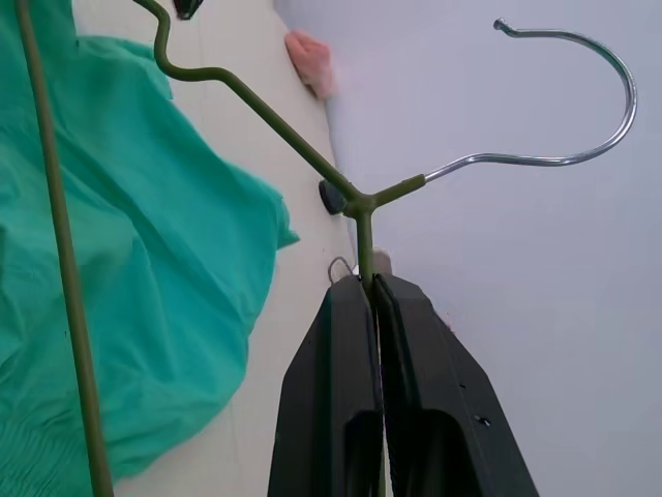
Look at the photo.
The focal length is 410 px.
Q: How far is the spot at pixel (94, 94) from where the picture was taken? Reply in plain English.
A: Around 27 centimeters.
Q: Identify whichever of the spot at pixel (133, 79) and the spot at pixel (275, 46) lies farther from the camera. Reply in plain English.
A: the spot at pixel (275, 46)
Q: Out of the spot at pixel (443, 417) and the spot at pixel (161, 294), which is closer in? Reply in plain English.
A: That would be the spot at pixel (443, 417).
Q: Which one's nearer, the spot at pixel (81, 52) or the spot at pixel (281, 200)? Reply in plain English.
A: That's the spot at pixel (81, 52).
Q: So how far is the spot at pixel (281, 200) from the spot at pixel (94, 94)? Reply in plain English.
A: About 18 centimeters.
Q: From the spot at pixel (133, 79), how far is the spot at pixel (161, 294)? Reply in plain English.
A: Somewhere around 16 centimeters.
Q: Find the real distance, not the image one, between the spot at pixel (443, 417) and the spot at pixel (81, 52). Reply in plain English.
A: I get 31 centimeters.
